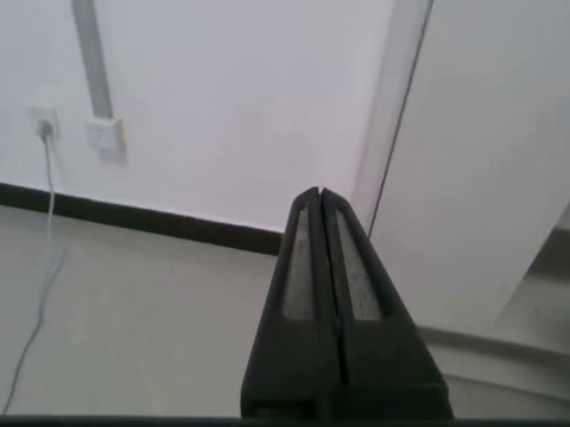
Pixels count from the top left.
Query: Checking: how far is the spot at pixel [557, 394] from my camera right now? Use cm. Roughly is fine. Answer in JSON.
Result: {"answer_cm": 59}
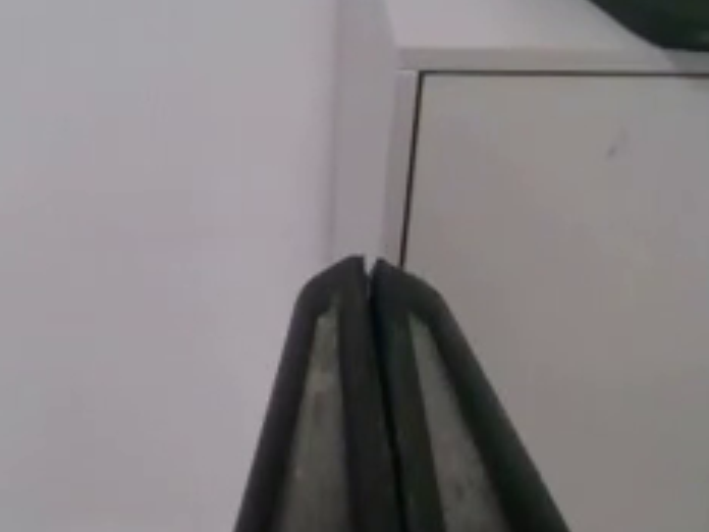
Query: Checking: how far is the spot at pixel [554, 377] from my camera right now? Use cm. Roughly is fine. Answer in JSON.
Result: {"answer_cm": 39}
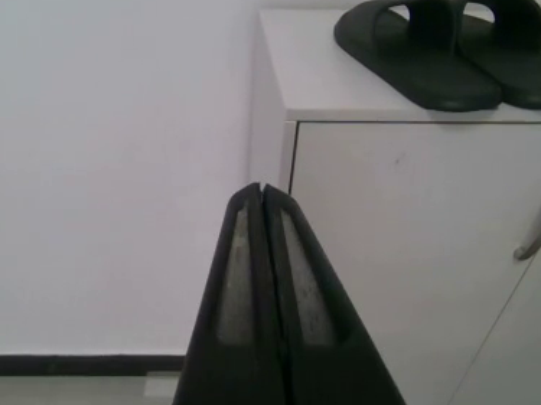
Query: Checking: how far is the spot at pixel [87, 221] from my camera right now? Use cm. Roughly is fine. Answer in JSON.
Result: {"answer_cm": 56}
